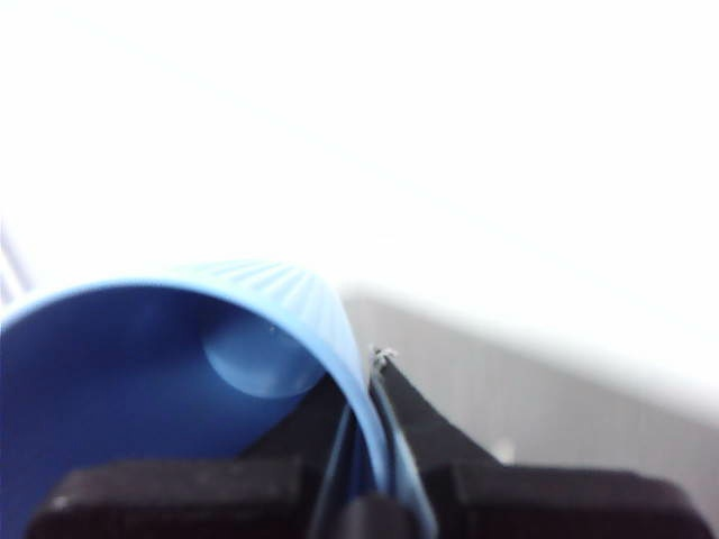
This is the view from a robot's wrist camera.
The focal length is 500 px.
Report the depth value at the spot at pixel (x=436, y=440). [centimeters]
8.8cm from the camera.
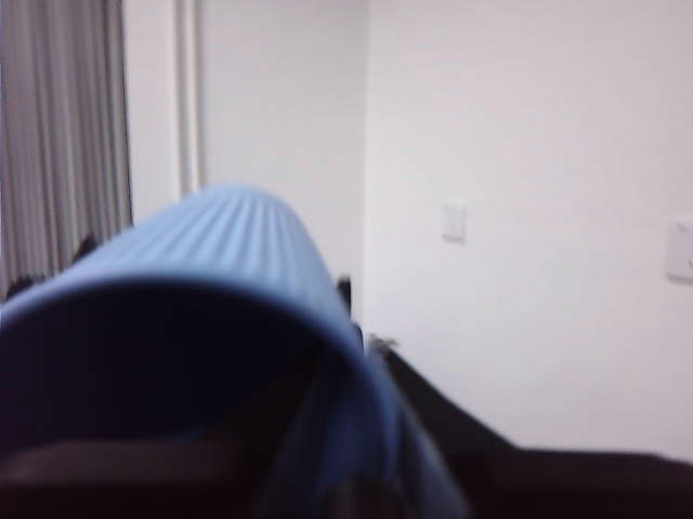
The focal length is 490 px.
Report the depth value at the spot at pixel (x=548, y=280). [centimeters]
93.6cm from the camera.
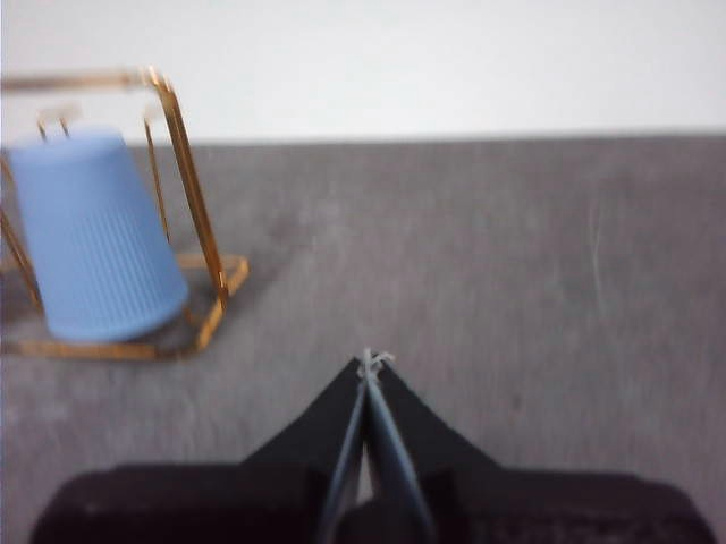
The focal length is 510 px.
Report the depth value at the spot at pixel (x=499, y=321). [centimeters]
35.2cm from the camera.
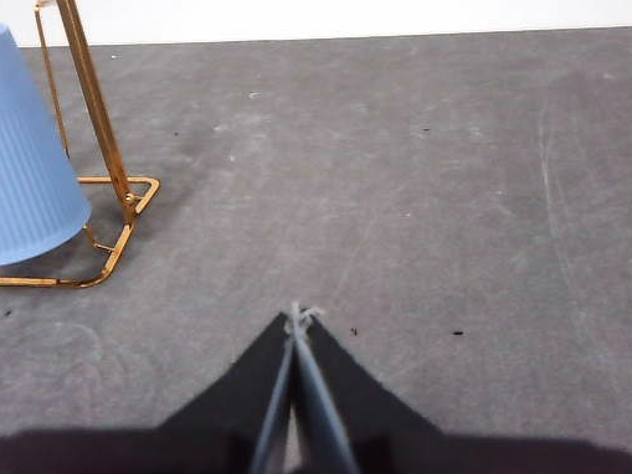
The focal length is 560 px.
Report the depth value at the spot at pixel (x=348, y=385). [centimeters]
9.4cm from the camera.
